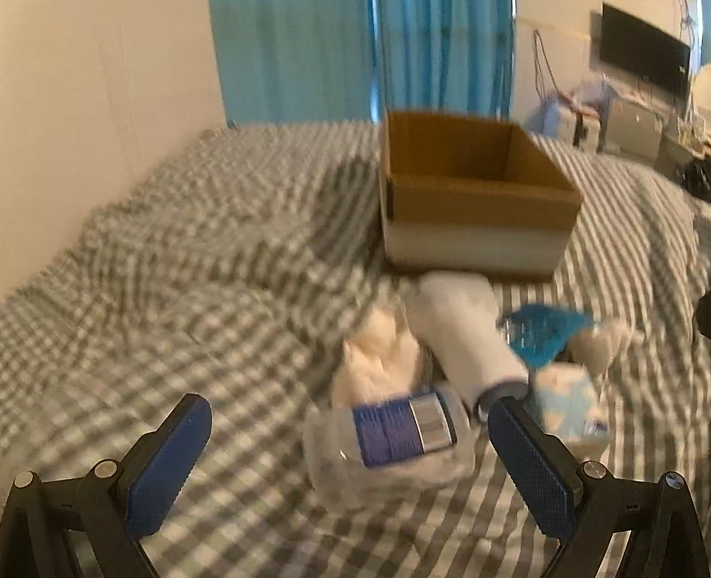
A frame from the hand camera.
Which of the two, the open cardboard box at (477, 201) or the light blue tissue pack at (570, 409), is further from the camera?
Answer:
The open cardboard box
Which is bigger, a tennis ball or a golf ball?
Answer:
A tennis ball
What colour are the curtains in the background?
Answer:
The curtains are blue.
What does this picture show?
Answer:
A robot gripper reaches over a bed with a checked cover, where a small pile of items including a clear container and a white bottle lies in front of a box.
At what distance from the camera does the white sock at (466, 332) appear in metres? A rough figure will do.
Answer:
Approximately 0.21 metres
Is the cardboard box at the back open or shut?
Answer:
Open at the top
